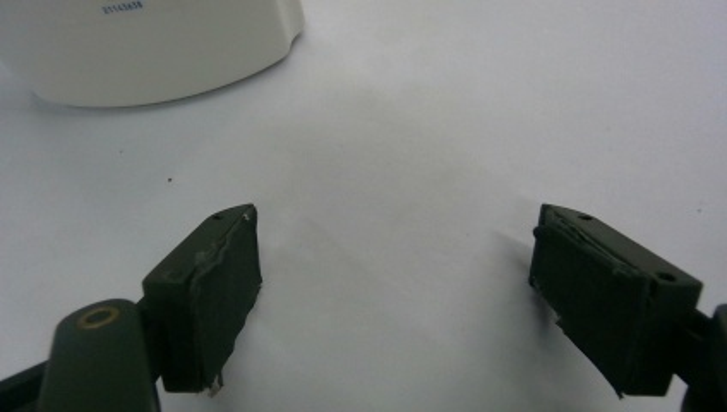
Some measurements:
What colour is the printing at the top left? Blue
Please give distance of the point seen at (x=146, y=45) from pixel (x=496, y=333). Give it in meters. Approximately 0.131 metres.
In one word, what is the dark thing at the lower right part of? Gripper
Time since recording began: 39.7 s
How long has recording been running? 39.7 s
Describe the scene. Two dark gripper fingers stand apart over a plain, pale surface with a few small specks. At the top left is part of a smooth white object with small printed characters on it.
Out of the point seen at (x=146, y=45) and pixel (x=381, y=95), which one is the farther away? Pixel (x=381, y=95).
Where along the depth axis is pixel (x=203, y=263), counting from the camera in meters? Approximately 0.067 metres.
